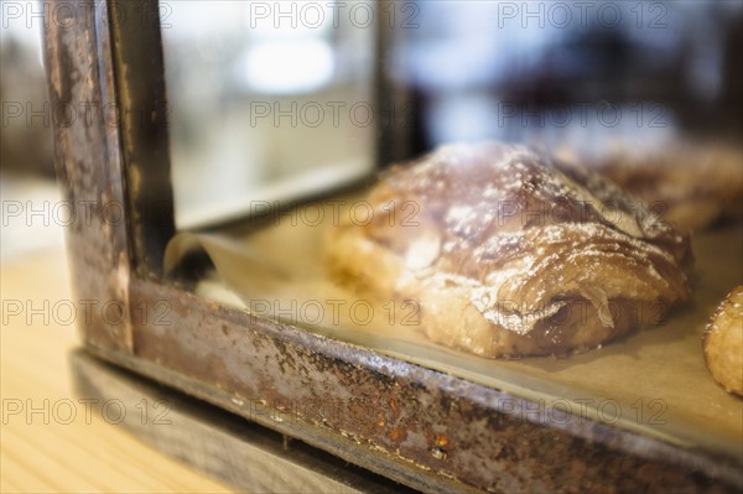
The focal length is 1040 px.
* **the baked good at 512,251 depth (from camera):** 355 mm
